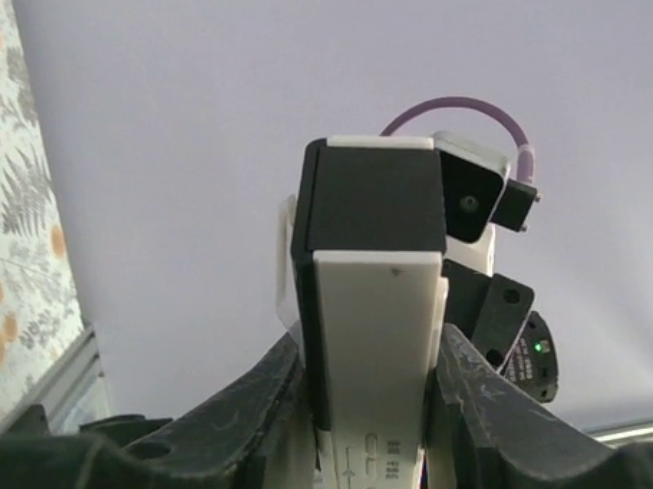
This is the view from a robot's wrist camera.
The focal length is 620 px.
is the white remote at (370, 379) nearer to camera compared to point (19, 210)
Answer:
Yes.
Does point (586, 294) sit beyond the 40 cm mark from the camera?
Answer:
Yes.
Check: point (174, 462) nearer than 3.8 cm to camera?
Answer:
No.
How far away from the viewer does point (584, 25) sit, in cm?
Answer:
80.6 cm.
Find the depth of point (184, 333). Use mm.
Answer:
875 mm.
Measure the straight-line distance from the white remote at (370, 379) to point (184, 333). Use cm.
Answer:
79.8 cm.
